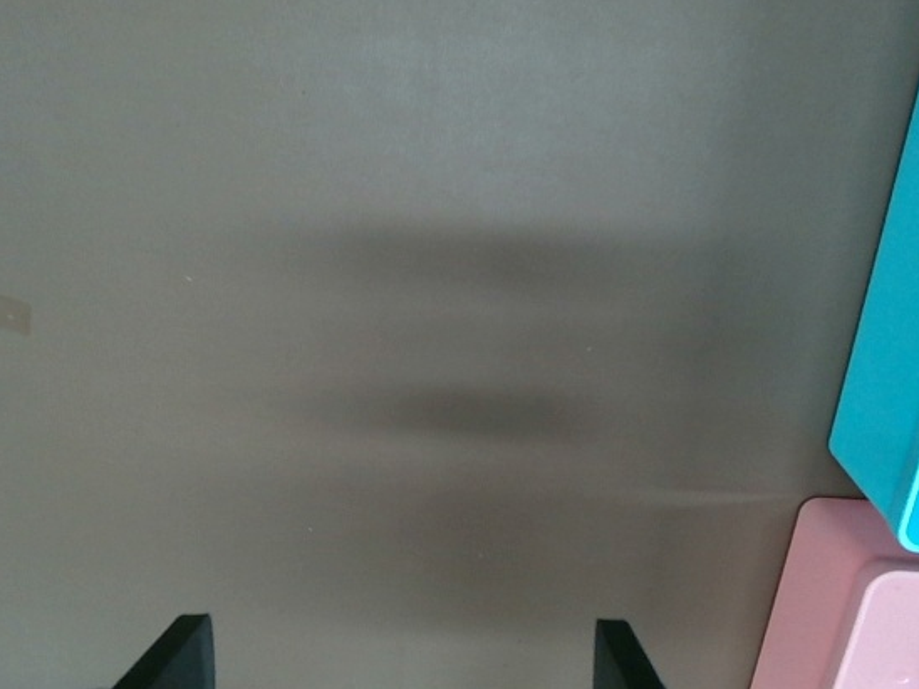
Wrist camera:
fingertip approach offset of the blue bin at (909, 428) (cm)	18.0
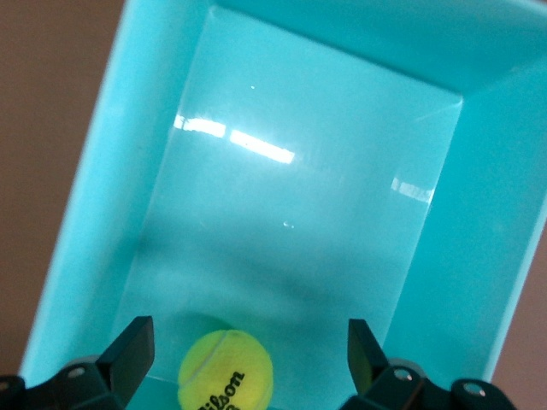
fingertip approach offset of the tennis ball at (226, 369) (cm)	4.5
